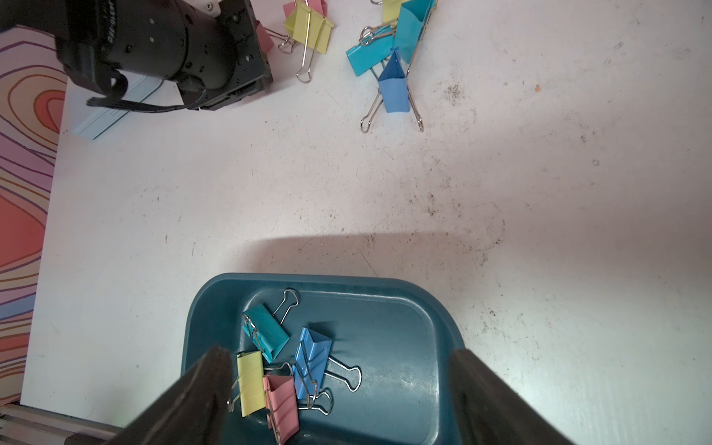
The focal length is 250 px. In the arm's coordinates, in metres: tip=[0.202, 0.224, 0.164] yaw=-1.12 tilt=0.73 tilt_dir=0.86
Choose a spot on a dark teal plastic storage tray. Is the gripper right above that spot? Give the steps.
Dark teal plastic storage tray: at (394, 332)
Where the gripper would land: (399, 311)
Error right in the image ≈ -0.006 m
Error up in the image ≈ -0.018 m
Image right, in the arm's axes = (cos(yaw), sin(yaw)) = (cos(-1.12), sin(-1.12)) = (0.436, -0.900)
Image up, in the arm's axes = (-sin(yaw), cos(yaw)) = (0.900, 0.436)
Move = error right · image right + error up · image up = -0.006 · (0.436, -0.900) + (-0.018) · (0.900, 0.436) = (-0.019, -0.002) m
Goal = tip + move = (0.202, 0.224) + (-0.019, -0.002) = (0.183, 0.222) m
Distance to move = √((-0.019)² + (-0.002)²) = 0.019 m
Lined up (within 0.02 m)? 0.019 < 0.02, so yes
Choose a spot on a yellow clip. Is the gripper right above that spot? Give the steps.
Yellow clip: at (295, 23)
Where the gripper would land: (399, 311)
Error right in the image ≈ -0.101 m
Error up in the image ≈ 0.288 m
Image right, in the arm's axes = (cos(yaw), sin(yaw)) = (cos(-1.12), sin(-1.12)) = (0.436, -0.900)
Image up, in the arm's axes = (-sin(yaw), cos(yaw)) = (0.900, 0.436)
Move = error right · image right + error up · image up = -0.101 · (0.436, -0.900) + 0.288 · (0.900, 0.436) = (0.215, 0.216) m
Goal = tip + move = (0.202, 0.224) + (0.215, 0.216) = (0.417, 0.440) m
Distance to move = √(0.215² + 0.216²) = 0.305 m
Lined up (within 0.02 m)? 0.305 ≥ 0.02, so no
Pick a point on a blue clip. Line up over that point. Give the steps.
Blue clip: at (391, 79)
Where the gripper would land: (399, 311)
Error right in the image ≈ 0.004 m
Error up in the image ≈ 0.197 m
Image right, in the arm's axes = (cos(yaw), sin(yaw)) = (cos(-1.12), sin(-1.12)) = (0.436, -0.900)
Image up, in the arm's axes = (-sin(yaw), cos(yaw)) = (0.900, 0.436)
Move = error right · image right + error up · image up = 0.004 · (0.436, -0.900) + 0.197 · (0.900, 0.436) = (0.179, 0.082) m
Goal = tip + move = (0.202, 0.224) + (0.179, 0.082) = (0.381, 0.306) m
Distance to move = √(0.179² + 0.082²) = 0.197 m
Lined up already (within 0.02 m)? 0.197 ≥ 0.02, so no
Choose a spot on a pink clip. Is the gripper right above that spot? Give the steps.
Pink clip: at (280, 394)
Where the gripper would land: (399, 311)
Error right in the image ≈ -0.116 m
Error up in the image ≈ -0.078 m
Image right, in the arm's axes = (cos(yaw), sin(yaw)) = (cos(-1.12), sin(-1.12)) = (0.436, -0.900)
Image up, in the arm's axes = (-sin(yaw), cos(yaw)) = (0.900, 0.436)
Move = error right · image right + error up · image up = -0.116 · (0.436, -0.900) + (-0.078) · (0.900, 0.436) = (-0.121, 0.070) m
Goal = tip + move = (0.202, 0.224) + (-0.121, 0.070) = (0.081, 0.294) m
Distance to move = √((-0.121)² + 0.070²) = 0.140 m
Lined up (within 0.02 m)? 0.140 ≥ 0.02, so no
